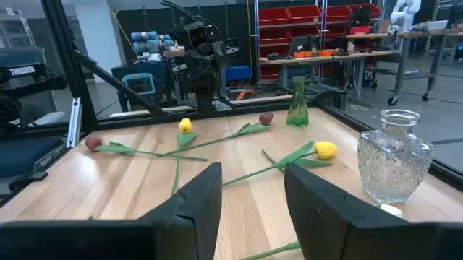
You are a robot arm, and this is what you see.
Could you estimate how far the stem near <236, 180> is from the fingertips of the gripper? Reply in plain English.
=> Measured from the fingertips, the stem near <236, 180> is 31 cm away.
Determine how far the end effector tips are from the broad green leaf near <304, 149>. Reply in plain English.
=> The Euclidean distance from the gripper fingertips to the broad green leaf near <304, 149> is 36 cm.
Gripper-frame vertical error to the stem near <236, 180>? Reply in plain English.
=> The up/down offset of the stem near <236, 180> from the tool axis, in the end effector's frame, is 17 cm down.
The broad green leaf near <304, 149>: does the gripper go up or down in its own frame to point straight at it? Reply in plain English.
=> In the gripper frame, pointing straight at the broad green leaf near <304, 149> requires the gripper to move down.
